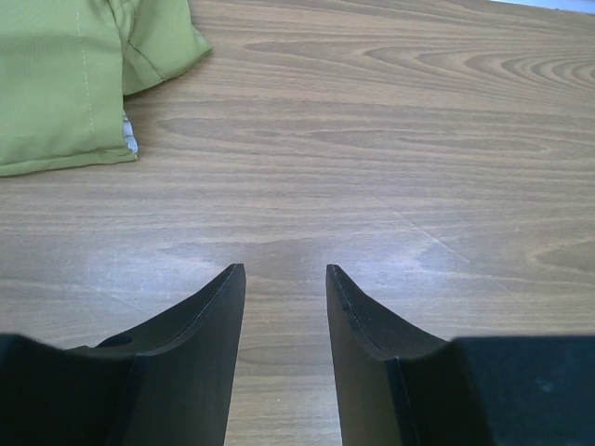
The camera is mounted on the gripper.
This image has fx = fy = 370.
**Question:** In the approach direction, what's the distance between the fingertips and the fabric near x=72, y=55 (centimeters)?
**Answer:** 13.2 centimeters or so.

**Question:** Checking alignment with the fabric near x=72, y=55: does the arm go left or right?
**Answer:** Pretty sure it's left.

